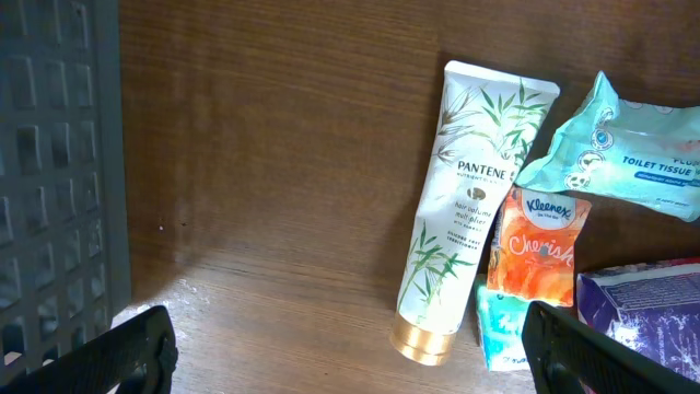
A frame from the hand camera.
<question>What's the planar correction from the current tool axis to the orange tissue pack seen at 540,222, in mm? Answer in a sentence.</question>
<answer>To line the gripper up with the orange tissue pack seen at 540,222 in its own frame, it should move 129 millimeters to the right and 48 millimeters down.</answer>
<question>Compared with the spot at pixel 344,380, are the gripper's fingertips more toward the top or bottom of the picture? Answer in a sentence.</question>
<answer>The gripper's fingertips are closer to the top edge than the spot at pixel 344,380.</answer>
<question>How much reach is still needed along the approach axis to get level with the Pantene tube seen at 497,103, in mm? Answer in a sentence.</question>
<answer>Counting only the direction the gripper points, the Pantene tube seen at 497,103 is ahead of the jaw tips by 168 millimeters.</answer>
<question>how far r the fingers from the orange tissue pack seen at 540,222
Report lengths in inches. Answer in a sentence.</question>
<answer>Right now, the orange tissue pack seen at 540,222 is 7.6 inches from the gripper tips.</answer>
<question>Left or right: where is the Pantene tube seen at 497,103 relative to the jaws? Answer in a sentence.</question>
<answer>To center on the Pantene tube seen at 497,103, the arm must translate right.</answer>
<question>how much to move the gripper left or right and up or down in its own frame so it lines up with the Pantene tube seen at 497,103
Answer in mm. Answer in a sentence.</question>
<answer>The alignment correction needed for the Pantene tube seen at 497,103 in gripper coordinates is 97 millimeters to the right and 25 millimeters up.</answer>
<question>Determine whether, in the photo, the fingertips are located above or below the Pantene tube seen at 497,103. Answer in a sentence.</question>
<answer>The fingertips appear below the Pantene tube seen at 497,103 in the photo.</answer>
